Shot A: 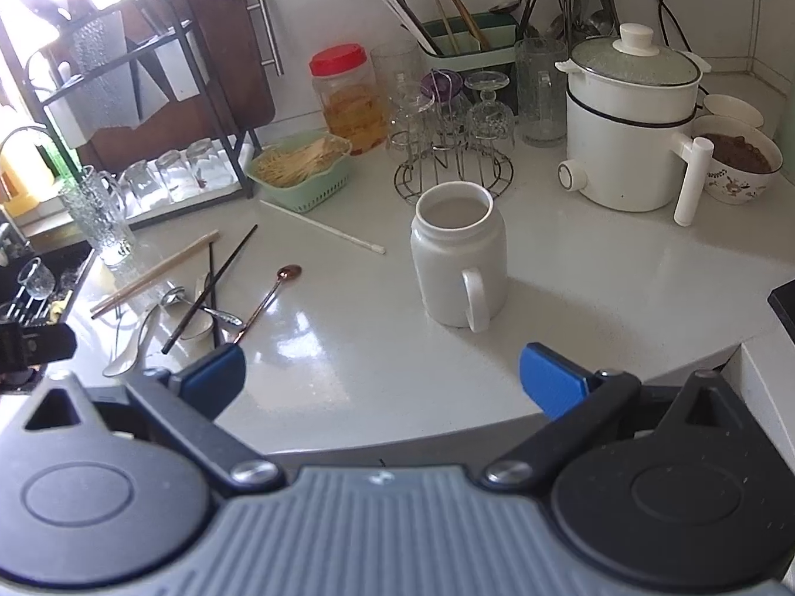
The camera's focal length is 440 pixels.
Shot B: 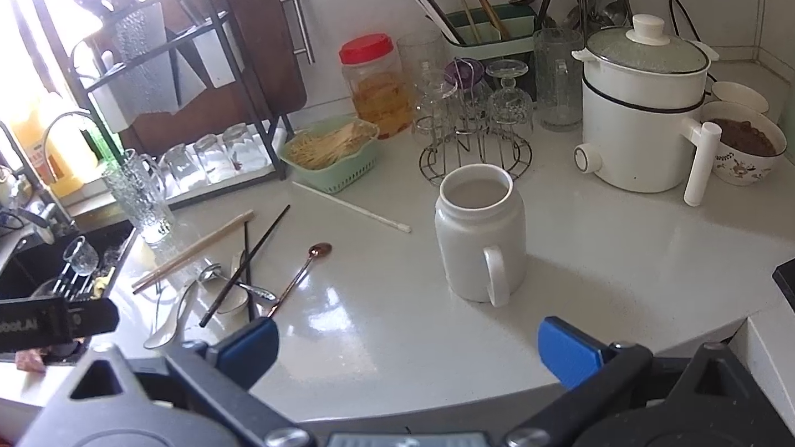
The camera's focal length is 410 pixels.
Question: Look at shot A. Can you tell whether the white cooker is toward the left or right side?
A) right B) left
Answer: A

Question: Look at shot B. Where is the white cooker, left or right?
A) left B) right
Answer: B

